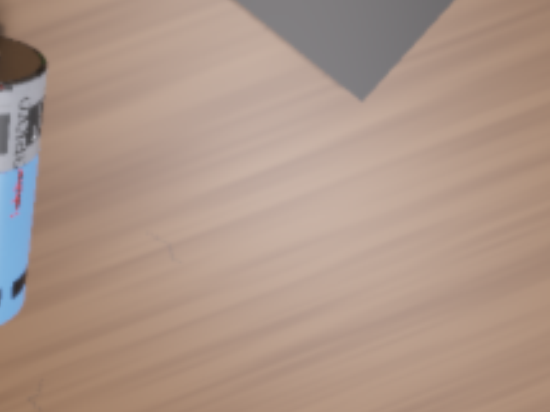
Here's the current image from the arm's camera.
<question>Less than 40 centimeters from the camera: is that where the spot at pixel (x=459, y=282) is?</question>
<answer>yes</answer>
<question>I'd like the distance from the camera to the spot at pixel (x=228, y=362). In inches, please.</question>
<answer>approximately 9.6 inches</answer>
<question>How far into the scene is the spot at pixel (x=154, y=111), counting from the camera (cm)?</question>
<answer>approximately 20.2 centimeters</answer>
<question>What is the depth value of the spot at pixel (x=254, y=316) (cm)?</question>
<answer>approximately 24.1 centimeters</answer>
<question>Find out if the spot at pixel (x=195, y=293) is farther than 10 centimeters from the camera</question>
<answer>yes</answer>
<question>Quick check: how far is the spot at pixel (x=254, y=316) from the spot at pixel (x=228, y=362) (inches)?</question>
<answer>approximately 0.5 inches</answer>
